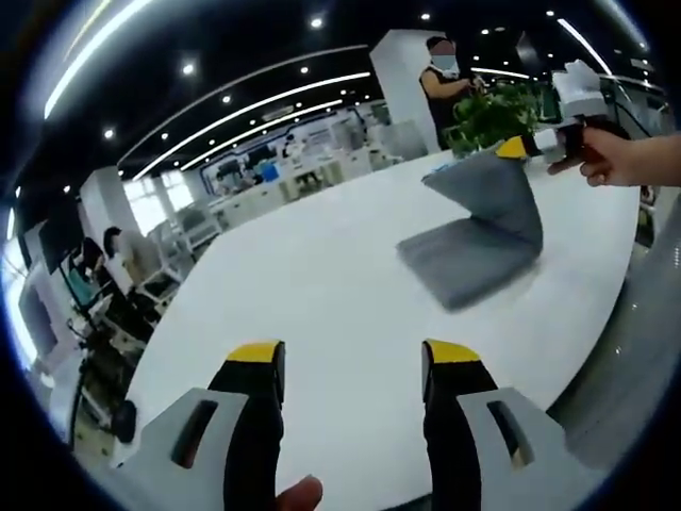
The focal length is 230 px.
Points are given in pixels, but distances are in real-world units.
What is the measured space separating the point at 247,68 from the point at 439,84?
308.0 cm

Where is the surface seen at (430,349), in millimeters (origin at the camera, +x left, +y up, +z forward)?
(-38, -47, 93)

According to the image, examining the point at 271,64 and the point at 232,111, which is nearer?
the point at 271,64

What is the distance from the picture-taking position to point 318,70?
3613 millimetres

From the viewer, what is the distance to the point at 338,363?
239 mm

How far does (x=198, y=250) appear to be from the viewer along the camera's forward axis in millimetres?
2201

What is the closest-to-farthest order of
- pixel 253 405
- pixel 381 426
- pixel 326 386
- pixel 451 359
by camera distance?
pixel 253 405 → pixel 451 359 → pixel 381 426 → pixel 326 386

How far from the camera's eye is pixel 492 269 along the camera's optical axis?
268mm

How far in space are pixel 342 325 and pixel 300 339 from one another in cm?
6.2

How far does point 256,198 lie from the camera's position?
8.119 feet

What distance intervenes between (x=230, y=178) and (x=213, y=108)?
192.0 cm

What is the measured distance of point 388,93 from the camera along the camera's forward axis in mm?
3365

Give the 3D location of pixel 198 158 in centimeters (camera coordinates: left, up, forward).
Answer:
(393.7, 236.2, 459.8)

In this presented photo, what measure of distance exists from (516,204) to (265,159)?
5.685 m

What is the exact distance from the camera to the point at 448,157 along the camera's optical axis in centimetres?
105.3

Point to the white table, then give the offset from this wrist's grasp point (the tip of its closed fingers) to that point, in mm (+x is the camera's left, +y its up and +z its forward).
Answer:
[319,277], offset (53, -3, 296)

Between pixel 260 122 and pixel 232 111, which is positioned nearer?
pixel 232 111

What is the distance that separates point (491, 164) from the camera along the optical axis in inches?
9.89
